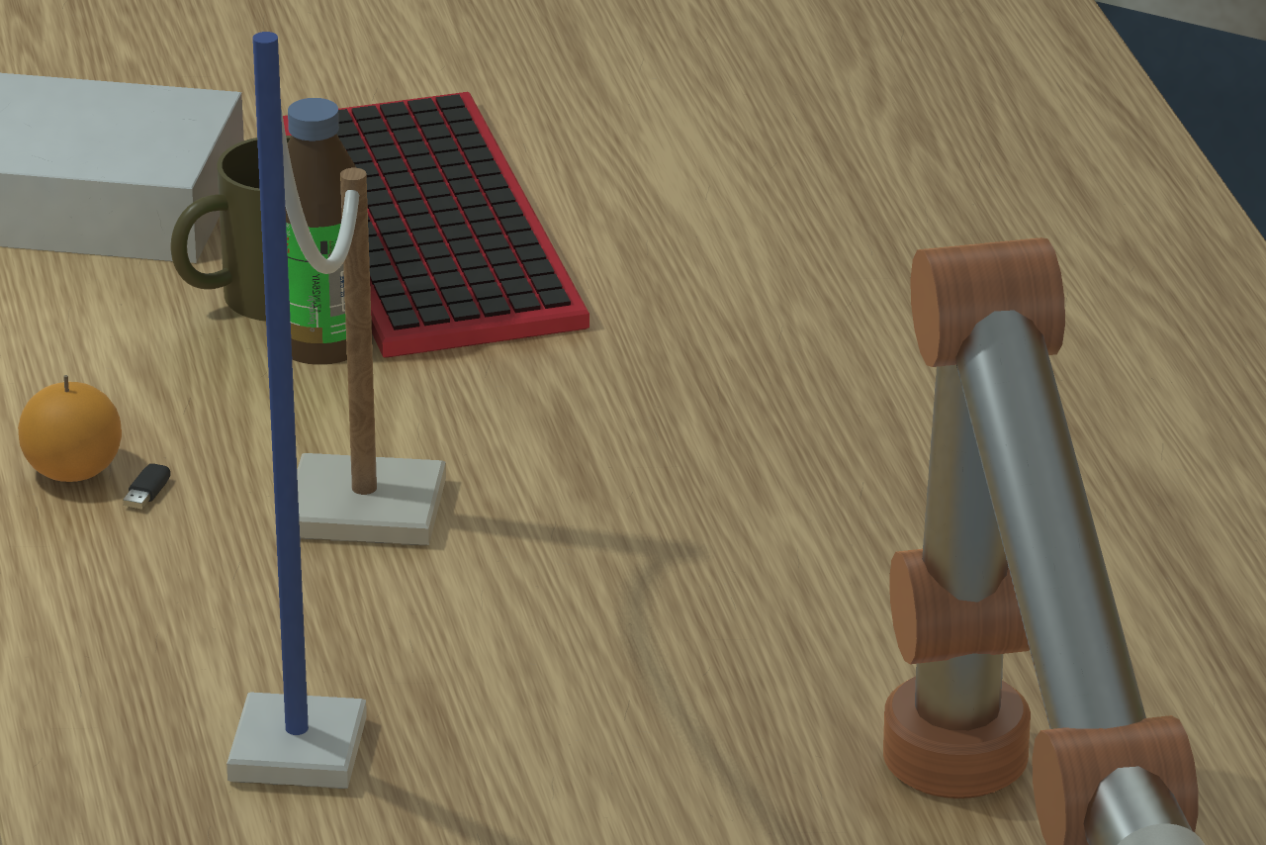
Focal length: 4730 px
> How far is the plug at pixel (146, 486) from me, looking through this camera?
9.0 feet
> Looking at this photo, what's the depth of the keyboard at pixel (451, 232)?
9.7 feet
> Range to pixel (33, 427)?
8.9 feet
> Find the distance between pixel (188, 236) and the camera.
9.7 feet
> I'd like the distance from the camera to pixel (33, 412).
9.0 feet
